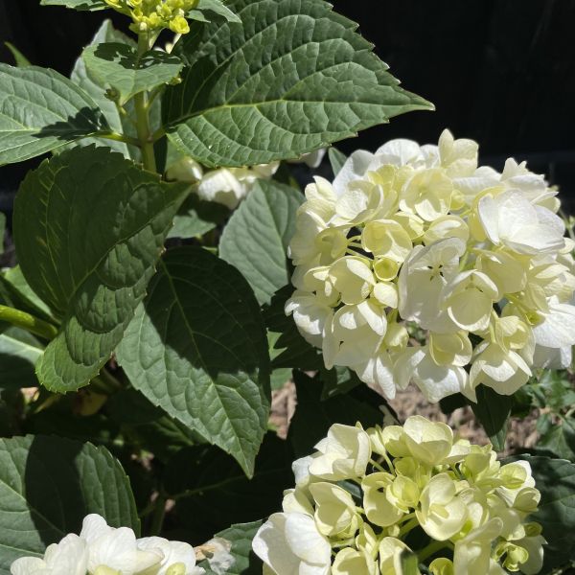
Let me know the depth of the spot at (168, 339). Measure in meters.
Roughly 0.611 meters
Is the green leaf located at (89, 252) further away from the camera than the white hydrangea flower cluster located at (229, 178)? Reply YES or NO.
NO
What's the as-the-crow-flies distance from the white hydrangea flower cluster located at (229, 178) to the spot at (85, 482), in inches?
Roughly 9.6 inches
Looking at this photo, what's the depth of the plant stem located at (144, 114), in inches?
Roughly 24.0 inches
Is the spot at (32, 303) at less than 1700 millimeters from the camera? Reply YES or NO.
YES
